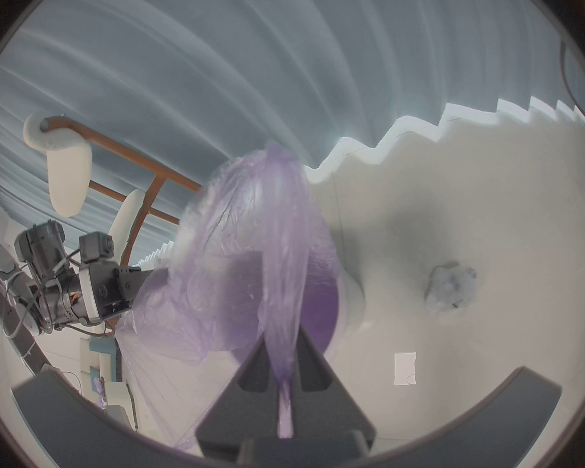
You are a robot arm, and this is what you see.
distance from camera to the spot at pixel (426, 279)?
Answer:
12.3 in
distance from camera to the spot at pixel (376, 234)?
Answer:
16.3 in
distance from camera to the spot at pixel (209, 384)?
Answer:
18.6 in
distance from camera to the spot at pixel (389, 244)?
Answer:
15.3 in
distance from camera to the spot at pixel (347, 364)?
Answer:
13.1 in
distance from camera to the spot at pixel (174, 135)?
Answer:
17.6 in
